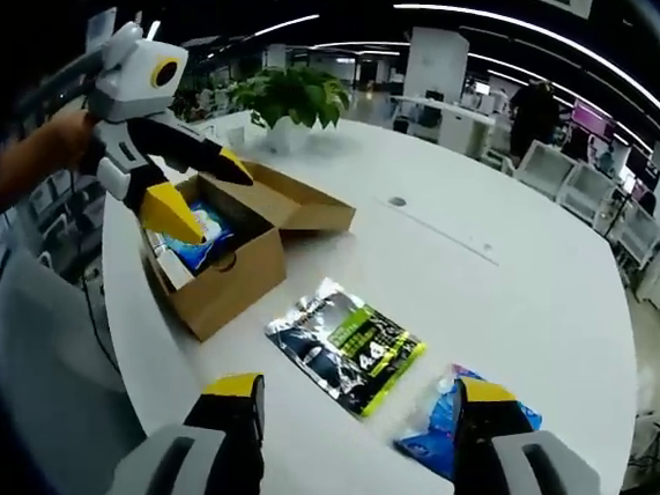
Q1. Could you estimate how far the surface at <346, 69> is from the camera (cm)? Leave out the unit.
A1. 492.9

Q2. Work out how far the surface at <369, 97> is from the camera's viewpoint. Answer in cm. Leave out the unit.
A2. 466.3

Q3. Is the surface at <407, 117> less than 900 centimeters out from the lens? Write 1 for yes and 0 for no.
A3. 1

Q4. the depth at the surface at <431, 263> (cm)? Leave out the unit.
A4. 36.8

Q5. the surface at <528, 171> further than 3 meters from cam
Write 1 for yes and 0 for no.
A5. 0

